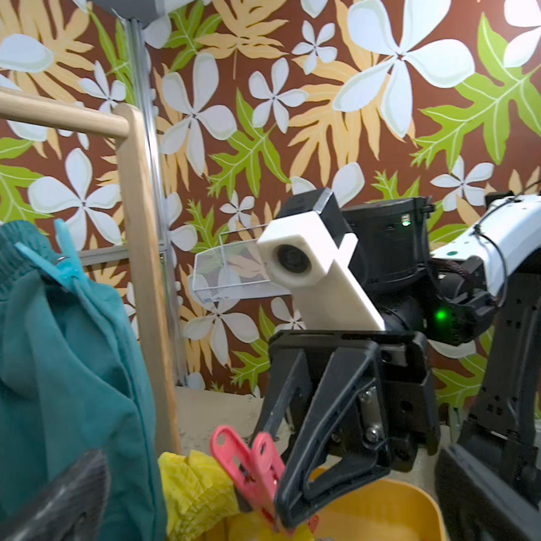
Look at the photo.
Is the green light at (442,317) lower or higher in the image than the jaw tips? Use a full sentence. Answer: In the image, the green light at (442,317) appears higher than the jaw tips.
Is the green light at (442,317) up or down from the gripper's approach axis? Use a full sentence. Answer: For pointing at the green light at (442,317), the required vertical shift in gripper coordinates is down.
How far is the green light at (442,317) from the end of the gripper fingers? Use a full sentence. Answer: The green light at (442,317) is located 0.227 metres from the end effector's fingertips.
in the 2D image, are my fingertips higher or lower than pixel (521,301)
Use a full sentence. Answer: The fingertips are lower in the 2D image.
